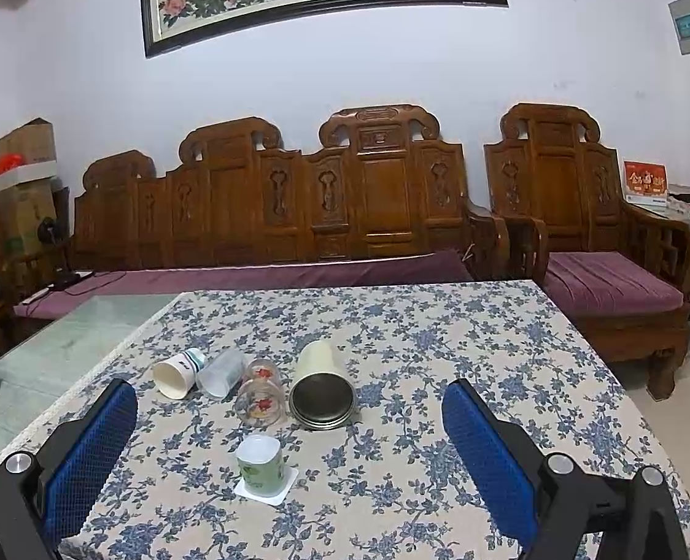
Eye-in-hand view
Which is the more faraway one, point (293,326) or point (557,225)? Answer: point (557,225)
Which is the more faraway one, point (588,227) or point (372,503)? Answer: point (588,227)
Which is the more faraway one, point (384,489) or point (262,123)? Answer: point (262,123)
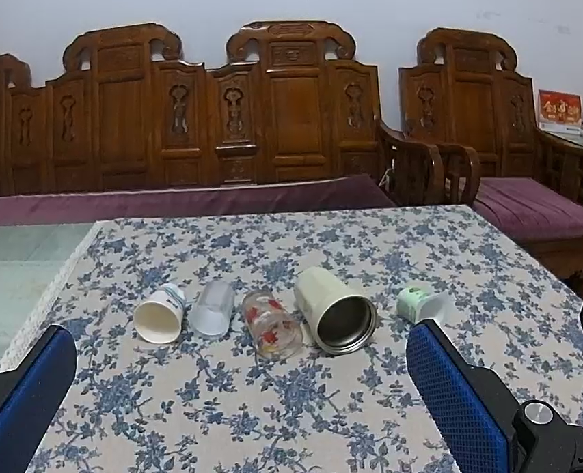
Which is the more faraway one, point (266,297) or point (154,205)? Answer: point (154,205)
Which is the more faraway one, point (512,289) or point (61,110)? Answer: point (61,110)
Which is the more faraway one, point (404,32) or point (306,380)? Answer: point (404,32)
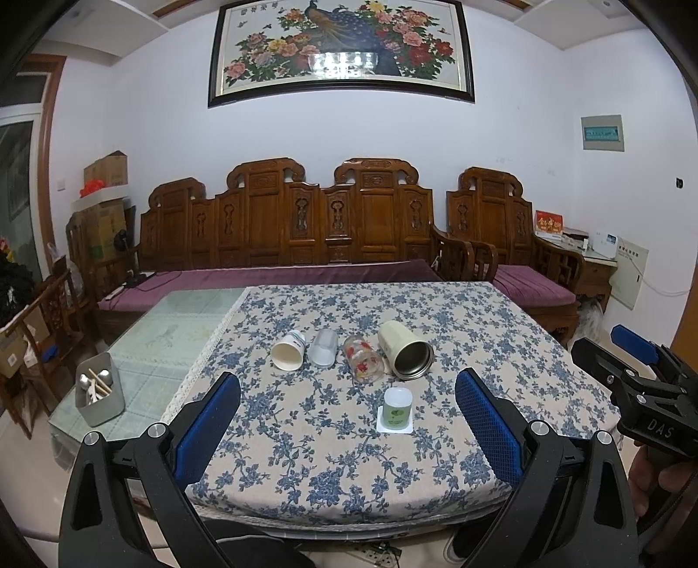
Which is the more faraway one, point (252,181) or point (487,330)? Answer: point (252,181)
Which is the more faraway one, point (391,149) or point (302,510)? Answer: point (391,149)
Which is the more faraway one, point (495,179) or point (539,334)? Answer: point (495,179)
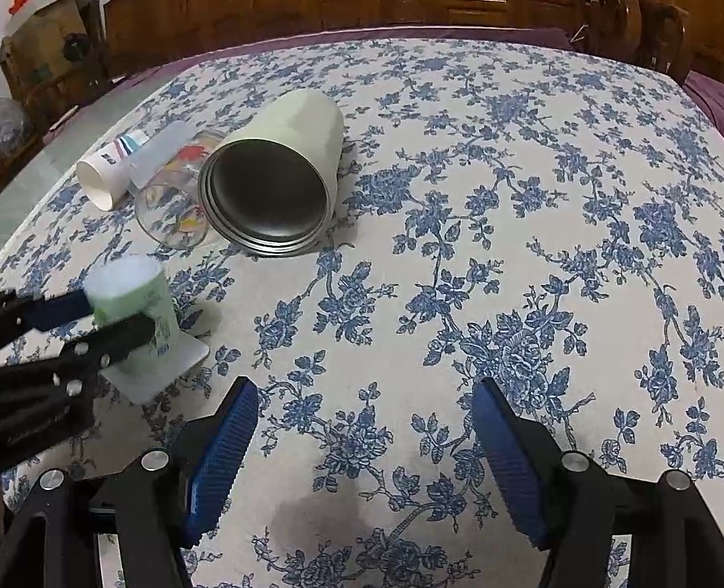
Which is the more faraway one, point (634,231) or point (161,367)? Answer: point (634,231)
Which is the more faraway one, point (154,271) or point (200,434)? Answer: point (154,271)
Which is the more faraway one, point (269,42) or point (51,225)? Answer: point (269,42)
